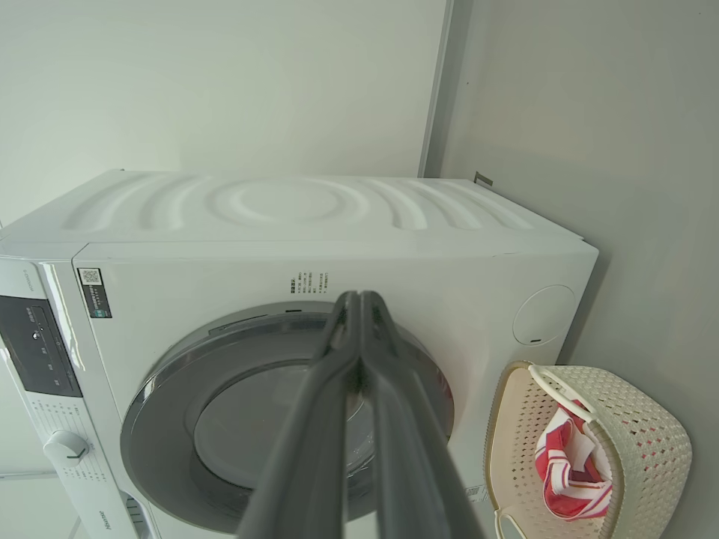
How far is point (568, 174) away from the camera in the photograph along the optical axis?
0.63 m

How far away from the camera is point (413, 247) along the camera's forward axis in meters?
0.46

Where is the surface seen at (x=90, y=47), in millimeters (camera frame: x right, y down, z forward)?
(-550, -456, 745)

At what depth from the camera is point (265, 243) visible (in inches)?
17.59

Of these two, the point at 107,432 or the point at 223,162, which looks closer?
the point at 107,432

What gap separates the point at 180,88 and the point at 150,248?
1.876ft

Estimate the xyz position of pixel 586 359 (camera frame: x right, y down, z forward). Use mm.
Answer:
(348, 138, 560)

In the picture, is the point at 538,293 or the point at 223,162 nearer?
the point at 538,293

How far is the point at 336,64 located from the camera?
33.65 inches

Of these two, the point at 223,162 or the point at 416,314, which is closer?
the point at 416,314

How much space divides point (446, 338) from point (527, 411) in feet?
0.57

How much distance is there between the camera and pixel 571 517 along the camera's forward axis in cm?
42.9

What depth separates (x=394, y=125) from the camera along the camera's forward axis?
93.5cm

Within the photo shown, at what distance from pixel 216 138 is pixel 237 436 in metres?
0.67

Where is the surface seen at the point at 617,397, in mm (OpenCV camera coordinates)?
(315, 157, 441)

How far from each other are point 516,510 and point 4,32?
1294mm

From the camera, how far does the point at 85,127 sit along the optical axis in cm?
80.3

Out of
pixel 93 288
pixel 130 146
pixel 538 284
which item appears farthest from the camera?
pixel 130 146

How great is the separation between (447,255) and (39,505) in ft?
4.95

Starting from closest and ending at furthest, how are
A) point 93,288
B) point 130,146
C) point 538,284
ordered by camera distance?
1. point 93,288
2. point 538,284
3. point 130,146

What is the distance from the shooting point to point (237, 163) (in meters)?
0.91

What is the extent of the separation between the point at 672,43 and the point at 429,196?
35.7 cm

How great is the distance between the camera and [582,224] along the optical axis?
23.52 inches
